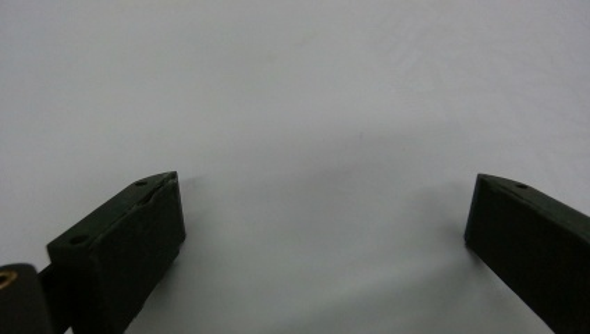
[INFO] sensor-to-spot at (66, 67) distance: 0.13 m
[INFO] the spot at (479, 73) depth from viewpoint: 0.13 m
[INFO] camera depth of the spot at (532, 198): 0.07 m
[INFO] depth reading for the spot at (568, 309): 0.06 m
[INFO] measured depth of the spot at (504, 291): 0.09 m
